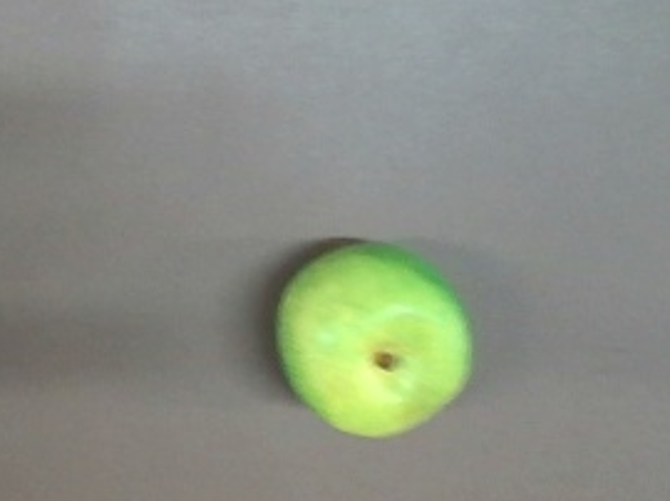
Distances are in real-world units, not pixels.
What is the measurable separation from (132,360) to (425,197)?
0.156 meters

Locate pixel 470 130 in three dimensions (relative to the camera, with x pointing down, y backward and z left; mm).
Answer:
(-53, -452, -59)

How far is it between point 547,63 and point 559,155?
0.041m

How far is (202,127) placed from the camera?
432mm

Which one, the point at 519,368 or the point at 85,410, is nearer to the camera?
the point at 85,410

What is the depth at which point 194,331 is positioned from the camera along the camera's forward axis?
1.477ft

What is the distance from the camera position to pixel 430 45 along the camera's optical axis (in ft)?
1.447

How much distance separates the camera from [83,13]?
41.3cm

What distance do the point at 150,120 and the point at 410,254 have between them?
13.5 cm

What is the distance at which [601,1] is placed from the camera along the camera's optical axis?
44.9 centimetres

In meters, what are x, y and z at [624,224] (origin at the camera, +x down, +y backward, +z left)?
(-0.011, -0.473, -0.132)

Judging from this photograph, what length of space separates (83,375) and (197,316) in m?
0.062

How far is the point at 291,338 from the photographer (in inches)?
15.86

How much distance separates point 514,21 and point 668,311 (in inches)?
6.23

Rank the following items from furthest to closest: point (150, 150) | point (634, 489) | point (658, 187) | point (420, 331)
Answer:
point (634, 489)
point (658, 187)
point (150, 150)
point (420, 331)

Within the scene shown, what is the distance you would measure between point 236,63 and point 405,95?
3.01 inches

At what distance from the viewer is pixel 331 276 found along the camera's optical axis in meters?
0.403

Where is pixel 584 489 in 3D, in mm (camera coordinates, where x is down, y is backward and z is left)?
(122, -500, -124)

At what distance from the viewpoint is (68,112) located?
16.55 inches

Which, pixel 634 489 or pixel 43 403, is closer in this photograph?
pixel 43 403

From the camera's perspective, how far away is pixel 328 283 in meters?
0.401

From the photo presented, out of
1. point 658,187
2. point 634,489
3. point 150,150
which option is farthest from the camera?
point 634,489

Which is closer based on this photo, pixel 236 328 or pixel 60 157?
pixel 60 157
